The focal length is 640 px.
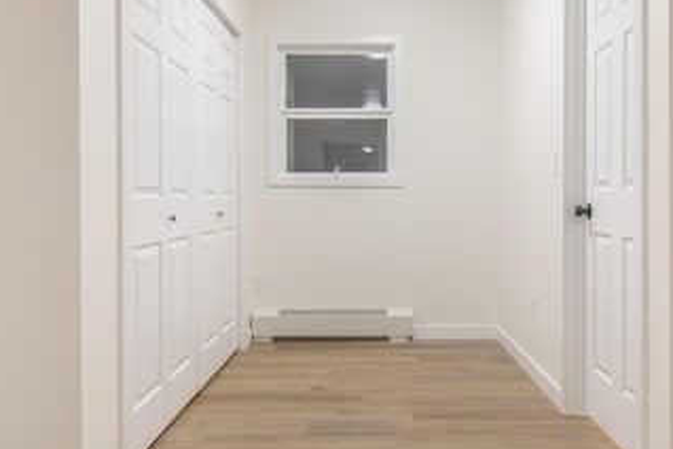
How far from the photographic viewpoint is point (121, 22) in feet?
7.32

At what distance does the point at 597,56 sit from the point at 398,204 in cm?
213

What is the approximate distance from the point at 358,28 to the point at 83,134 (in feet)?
10.3

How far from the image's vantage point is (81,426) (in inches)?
77.0

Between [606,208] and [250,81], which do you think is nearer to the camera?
[606,208]

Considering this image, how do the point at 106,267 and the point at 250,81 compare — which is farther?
the point at 250,81

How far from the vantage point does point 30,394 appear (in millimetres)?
1957

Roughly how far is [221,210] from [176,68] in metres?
1.13

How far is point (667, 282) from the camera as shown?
1906 mm

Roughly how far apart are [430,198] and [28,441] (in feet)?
10.9

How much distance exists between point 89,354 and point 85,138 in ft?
2.16

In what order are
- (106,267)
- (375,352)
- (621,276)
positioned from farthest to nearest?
(375,352), (621,276), (106,267)

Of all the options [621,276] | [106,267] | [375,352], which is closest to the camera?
[106,267]

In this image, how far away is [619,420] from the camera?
2.61 m

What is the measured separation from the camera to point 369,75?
487 cm

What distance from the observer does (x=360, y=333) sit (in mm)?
4659

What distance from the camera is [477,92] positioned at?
4.70 m

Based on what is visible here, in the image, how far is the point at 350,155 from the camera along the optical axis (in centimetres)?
487

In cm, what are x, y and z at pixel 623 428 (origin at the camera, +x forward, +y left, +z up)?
(256, -116, -83)

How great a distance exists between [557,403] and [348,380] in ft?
3.82

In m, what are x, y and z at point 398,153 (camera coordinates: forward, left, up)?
(4.74, -0.47, 0.53)

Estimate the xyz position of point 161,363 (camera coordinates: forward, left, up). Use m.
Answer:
(2.81, 0.75, -0.60)

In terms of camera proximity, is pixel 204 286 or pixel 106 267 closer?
pixel 106 267
